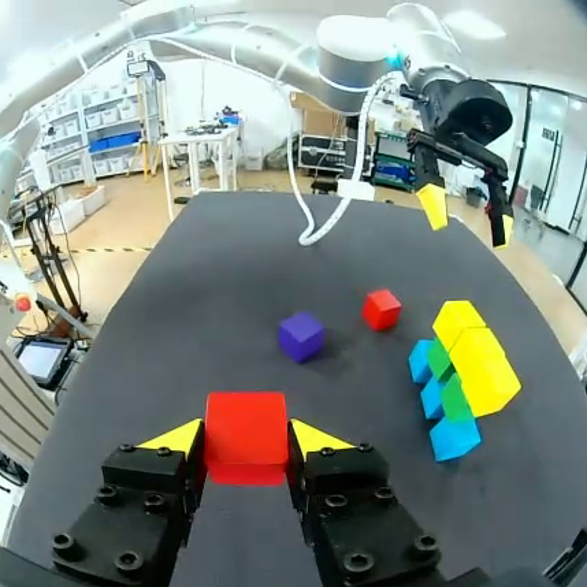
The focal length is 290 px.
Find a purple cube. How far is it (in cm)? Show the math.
Pixel: (300, 331)
Edge pixels: (285, 320), (316, 351)
Span in the image = sqrt((316 - 285)**2 + (351 - 320)**2) = 44 px
Real span ~ 4.1 cm
Distance = focal length * real span / span in the image = 290 * 4.1 / 44 = 27.0 cm
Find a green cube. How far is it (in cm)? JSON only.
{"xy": [456, 404], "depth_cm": 17.5}
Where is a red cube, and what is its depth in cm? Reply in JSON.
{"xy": [382, 307], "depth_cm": 28.2}
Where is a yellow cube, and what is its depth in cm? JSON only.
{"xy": [459, 315], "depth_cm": 18.3}
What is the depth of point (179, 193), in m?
2.84
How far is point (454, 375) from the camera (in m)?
0.18
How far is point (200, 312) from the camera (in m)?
0.32
